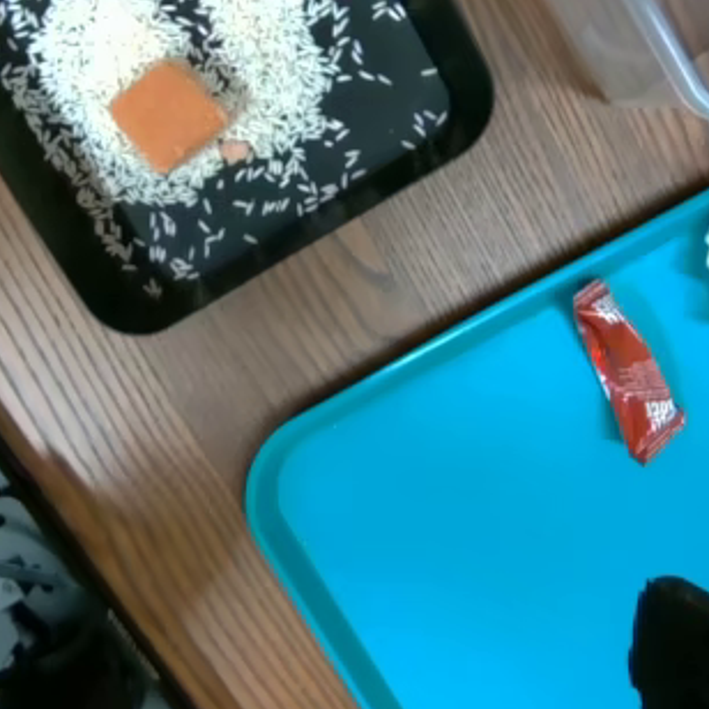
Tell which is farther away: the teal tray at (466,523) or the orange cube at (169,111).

The teal tray.

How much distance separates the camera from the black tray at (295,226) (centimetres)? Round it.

34 centimetres.

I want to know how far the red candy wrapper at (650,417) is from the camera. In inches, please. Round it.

13 inches.

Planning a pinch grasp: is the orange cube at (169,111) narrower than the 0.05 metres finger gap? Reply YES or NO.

YES.

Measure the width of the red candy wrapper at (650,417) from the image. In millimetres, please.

24 millimetres.

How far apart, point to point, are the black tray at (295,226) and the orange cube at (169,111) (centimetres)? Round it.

8 centimetres.

